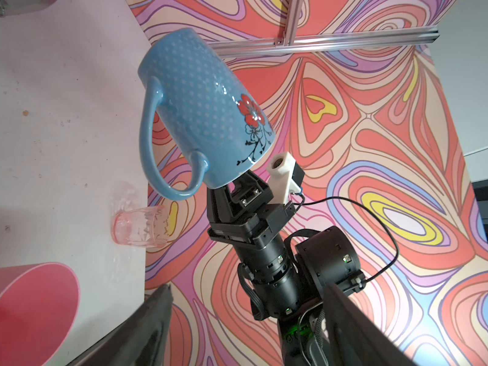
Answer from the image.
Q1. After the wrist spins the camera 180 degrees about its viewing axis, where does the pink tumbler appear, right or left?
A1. right

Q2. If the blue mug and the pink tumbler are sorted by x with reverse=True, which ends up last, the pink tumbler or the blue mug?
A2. the pink tumbler

